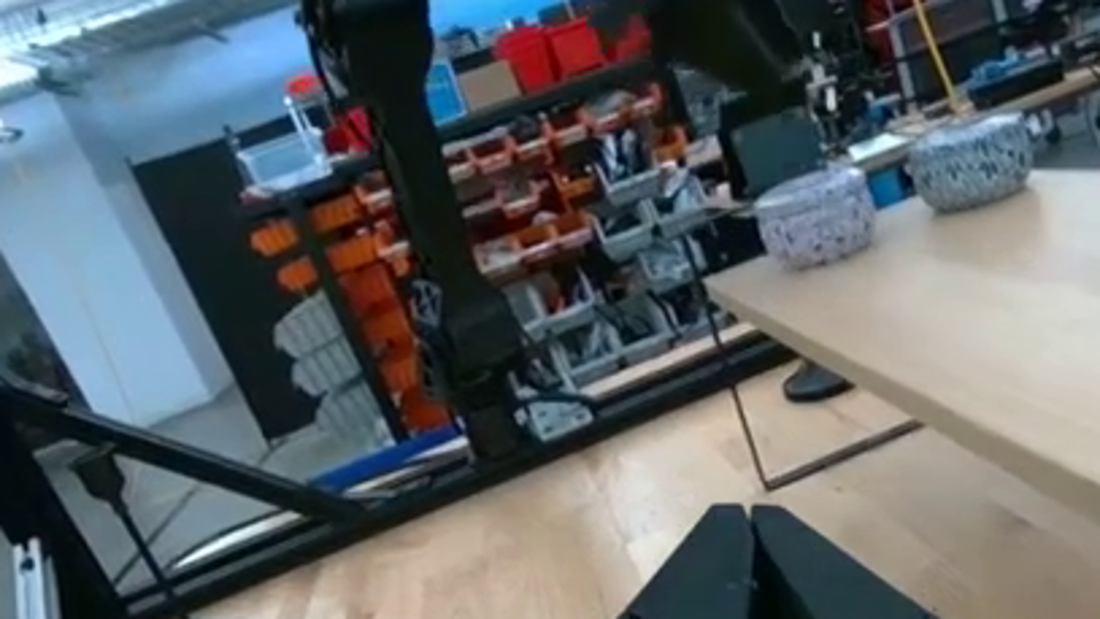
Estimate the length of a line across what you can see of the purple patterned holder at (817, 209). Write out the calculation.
True size ~ 6.1 cm
Edges: (762, 238), (871, 199)
Apparent size = sqrt((871 - 762)**2 + (238 - 199)**2) = 116 px
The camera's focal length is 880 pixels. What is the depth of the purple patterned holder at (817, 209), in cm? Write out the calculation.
Distance from the camera = focal length * true size / apparent size = 880 * 6.1 / 116 = 46.3 cm
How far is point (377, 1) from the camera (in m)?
0.604
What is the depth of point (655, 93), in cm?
250.2
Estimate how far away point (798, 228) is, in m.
0.465
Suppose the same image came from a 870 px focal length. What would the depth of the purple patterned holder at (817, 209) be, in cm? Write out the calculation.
Distance from the camera = focal length * true size / apparent size = 870 * 6.1 / 116 = 45.8 cm
